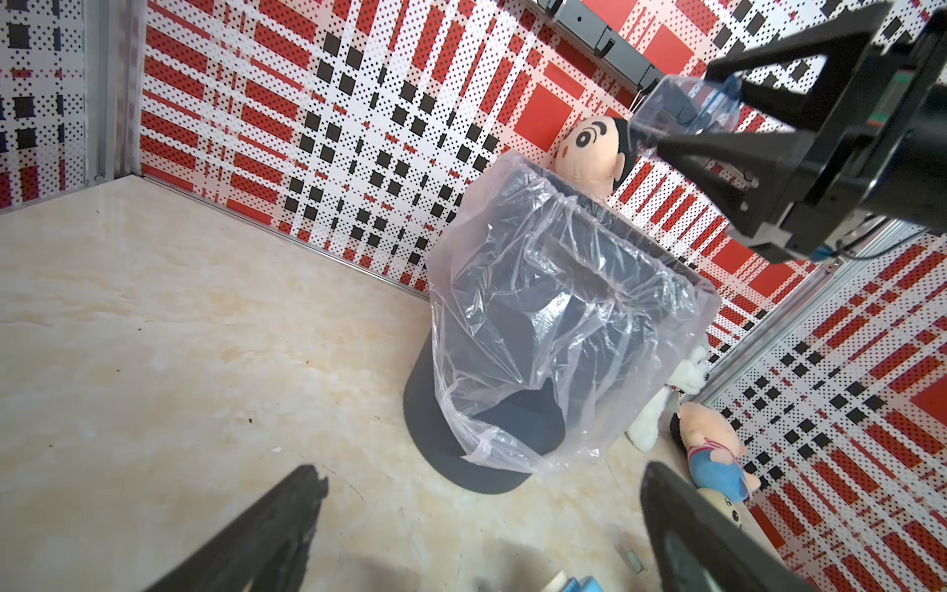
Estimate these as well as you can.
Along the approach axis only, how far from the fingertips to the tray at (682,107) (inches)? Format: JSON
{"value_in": 7}
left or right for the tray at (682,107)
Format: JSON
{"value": "right"}
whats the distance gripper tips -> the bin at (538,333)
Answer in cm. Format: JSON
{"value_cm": 16}
